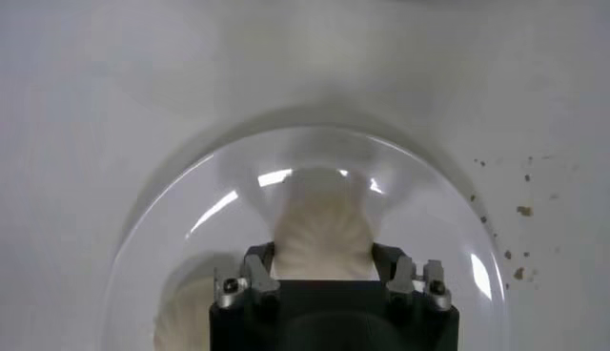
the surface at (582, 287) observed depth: 28.4 centimeters
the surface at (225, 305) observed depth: 14.2 centimeters
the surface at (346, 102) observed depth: 26.2 centimeters
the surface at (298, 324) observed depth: 13.3 centimeters
